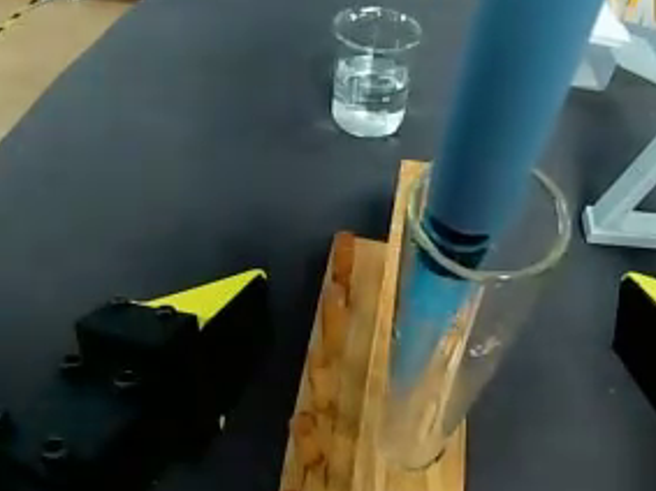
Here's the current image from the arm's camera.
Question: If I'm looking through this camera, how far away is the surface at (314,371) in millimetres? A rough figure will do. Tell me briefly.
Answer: 243 mm or so.

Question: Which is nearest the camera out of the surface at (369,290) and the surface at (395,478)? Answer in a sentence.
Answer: The surface at (395,478) is the nearer one.

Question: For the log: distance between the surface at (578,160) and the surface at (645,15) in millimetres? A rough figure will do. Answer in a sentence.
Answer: My estimate is 2208 mm.

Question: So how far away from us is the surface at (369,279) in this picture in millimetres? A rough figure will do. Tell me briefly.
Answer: 278 mm, roughly.

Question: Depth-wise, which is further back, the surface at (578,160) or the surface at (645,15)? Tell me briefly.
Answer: The surface at (645,15), I'd say.

